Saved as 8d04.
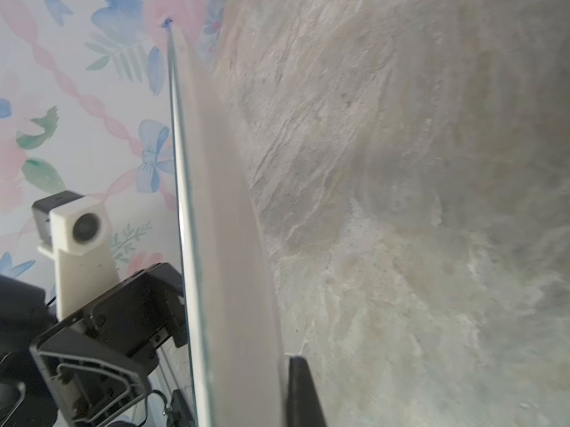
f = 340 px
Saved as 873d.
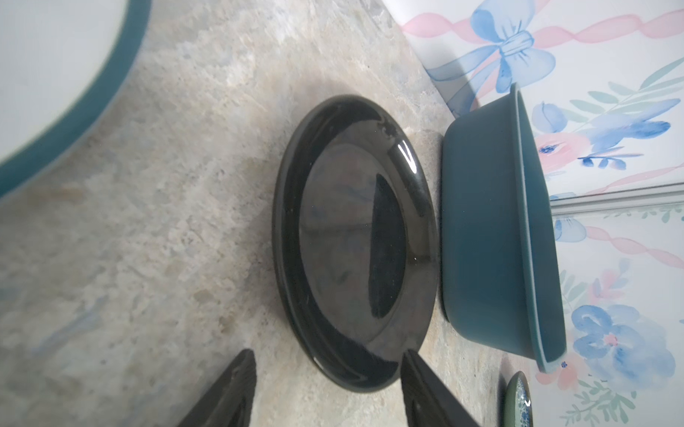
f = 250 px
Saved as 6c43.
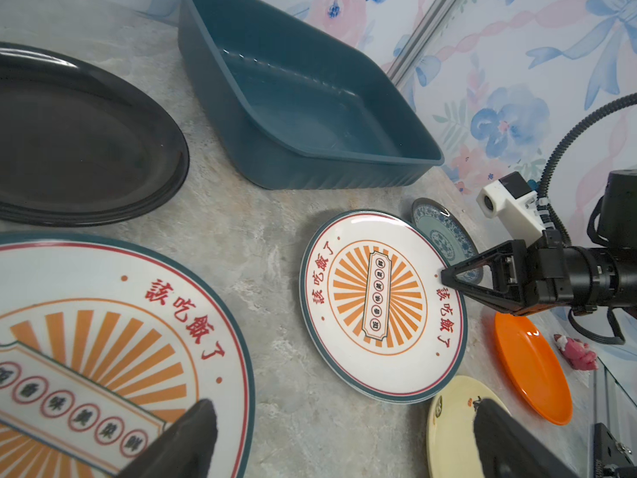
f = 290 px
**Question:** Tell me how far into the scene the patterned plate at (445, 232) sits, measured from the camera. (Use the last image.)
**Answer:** Around 0.455 metres.

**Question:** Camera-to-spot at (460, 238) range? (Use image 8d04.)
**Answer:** Estimated at 0.241 metres.

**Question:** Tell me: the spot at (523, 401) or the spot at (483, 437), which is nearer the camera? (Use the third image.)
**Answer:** Closer: the spot at (483, 437)

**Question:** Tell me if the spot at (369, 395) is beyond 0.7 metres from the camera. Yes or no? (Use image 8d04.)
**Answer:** no

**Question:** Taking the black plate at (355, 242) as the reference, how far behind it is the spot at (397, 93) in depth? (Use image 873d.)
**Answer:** I'd say 0.073 metres.

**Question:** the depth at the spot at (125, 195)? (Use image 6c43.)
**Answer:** 0.220 metres, roughly.

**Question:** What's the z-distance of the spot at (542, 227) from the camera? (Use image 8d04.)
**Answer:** Somewhere near 0.205 metres.

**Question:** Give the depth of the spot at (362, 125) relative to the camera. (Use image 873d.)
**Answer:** Depth: 0.142 metres.

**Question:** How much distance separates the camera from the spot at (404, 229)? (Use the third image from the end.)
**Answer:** Its depth is about 0.276 metres.

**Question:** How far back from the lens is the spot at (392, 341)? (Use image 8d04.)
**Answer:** Somewhere near 0.275 metres.

